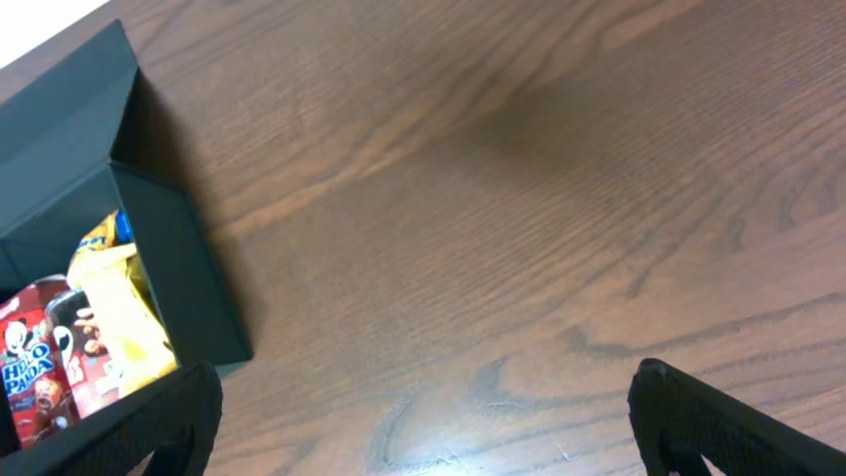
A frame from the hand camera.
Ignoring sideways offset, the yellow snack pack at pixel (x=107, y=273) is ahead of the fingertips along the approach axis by 20.6cm.
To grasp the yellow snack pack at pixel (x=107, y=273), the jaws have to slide left.
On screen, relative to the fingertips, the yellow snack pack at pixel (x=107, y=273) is higher.
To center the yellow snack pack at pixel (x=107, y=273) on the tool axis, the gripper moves 23.6cm left and 8.7cm down.
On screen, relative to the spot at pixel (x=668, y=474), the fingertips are higher.
